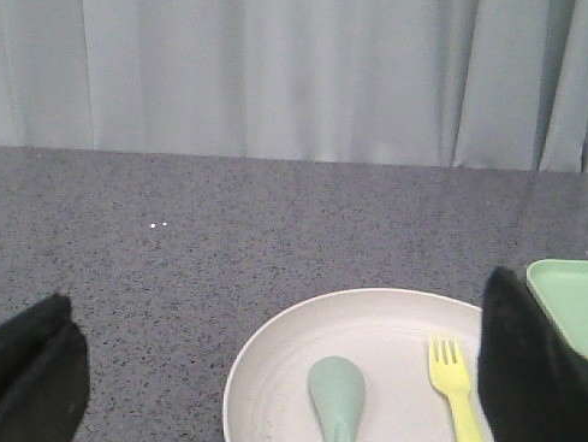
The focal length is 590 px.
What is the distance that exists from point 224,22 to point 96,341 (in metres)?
0.391

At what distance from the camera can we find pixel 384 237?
1.886 ft

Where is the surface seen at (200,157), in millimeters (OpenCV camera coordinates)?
(-115, -78, 724)

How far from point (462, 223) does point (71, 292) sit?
38.2 cm

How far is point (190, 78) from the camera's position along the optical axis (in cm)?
68.6

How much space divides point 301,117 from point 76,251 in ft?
1.046

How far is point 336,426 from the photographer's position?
35.4 centimetres

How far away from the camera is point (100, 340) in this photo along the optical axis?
423mm

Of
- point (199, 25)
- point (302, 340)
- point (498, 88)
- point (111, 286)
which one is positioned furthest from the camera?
point (498, 88)

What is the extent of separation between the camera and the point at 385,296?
0.444 metres

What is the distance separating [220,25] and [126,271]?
0.310 m

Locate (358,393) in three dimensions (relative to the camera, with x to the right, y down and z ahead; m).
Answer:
(0.041, 0.109, 0.376)

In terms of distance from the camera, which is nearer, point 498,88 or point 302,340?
point 302,340

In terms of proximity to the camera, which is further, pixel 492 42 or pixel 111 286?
pixel 492 42

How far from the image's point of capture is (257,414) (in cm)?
36.3

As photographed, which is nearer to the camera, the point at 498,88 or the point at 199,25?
the point at 199,25

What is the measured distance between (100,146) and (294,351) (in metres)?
0.431

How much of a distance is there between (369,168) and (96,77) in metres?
0.339

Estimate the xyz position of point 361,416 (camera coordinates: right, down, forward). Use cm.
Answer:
(4.2, 12.3, 37.4)

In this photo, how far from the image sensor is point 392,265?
53.2 cm

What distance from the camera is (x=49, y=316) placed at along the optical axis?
0.290 feet

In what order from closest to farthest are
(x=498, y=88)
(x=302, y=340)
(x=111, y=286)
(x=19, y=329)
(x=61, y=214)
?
1. (x=19, y=329)
2. (x=302, y=340)
3. (x=111, y=286)
4. (x=61, y=214)
5. (x=498, y=88)

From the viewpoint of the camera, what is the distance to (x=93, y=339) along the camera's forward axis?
0.424 m
